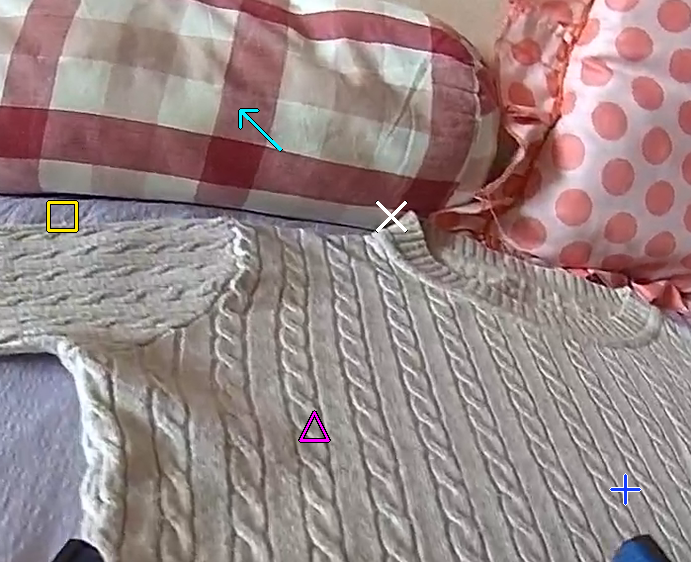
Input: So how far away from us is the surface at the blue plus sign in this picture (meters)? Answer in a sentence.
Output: The surface at the blue plus sign lies at roughly 0.234 m from the camera.
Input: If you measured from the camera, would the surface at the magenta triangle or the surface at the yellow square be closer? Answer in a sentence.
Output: Between the surface at the yellow square and the surface at the magenta triangle, the nearer to the camera turns out to be the surface at the magenta triangle.
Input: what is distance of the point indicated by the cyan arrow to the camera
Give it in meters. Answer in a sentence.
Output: Seen from the camera, the point indicated by the cyan arrow lies at a depth of 0.329 m.
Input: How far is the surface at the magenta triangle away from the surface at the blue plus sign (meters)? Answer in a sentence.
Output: Taking depth into account, the surface at the magenta triangle and the surface at the blue plus sign are 0.141 m apart.
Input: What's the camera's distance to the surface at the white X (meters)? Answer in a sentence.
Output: Looking through the camera, the surface at the white X is about 0.388 m away.
